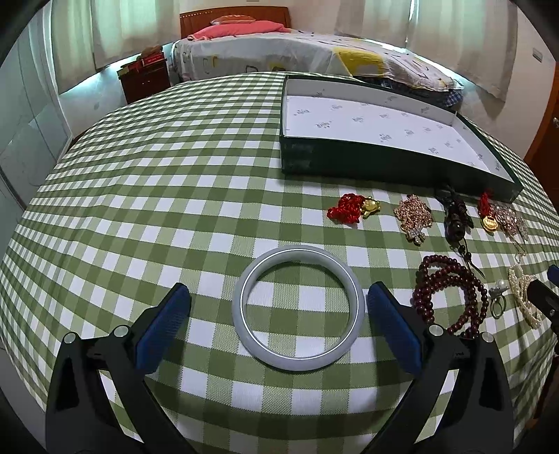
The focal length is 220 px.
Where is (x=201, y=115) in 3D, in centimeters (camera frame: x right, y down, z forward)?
(-10.9, -15.2, 25.6)

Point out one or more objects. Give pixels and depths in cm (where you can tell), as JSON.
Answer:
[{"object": "pale jade bangle", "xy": [299, 309]}, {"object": "dark red bead bracelet", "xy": [451, 297]}, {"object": "pearl ring", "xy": [498, 297]}, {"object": "red knot charm", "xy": [349, 209], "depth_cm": 13.9}]

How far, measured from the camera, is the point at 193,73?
3.972 feet

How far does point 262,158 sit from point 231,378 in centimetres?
17.1

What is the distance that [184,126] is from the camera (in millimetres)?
239

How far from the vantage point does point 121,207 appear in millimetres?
154

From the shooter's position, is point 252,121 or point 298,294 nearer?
point 298,294

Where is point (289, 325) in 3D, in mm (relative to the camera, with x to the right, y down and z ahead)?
(5, 52, 103)

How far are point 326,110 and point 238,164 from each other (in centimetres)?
16.2

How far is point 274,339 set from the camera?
0.099 meters

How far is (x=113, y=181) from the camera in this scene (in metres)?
0.177

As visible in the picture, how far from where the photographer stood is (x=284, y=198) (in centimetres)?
15.8

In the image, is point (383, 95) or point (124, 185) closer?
point (124, 185)

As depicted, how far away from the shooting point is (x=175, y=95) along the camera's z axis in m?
0.338

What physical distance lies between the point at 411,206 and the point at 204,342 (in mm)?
172

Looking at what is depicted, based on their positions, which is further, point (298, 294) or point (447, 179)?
point (447, 179)

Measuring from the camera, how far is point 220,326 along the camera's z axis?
10.2 centimetres

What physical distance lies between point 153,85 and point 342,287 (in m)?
2.180
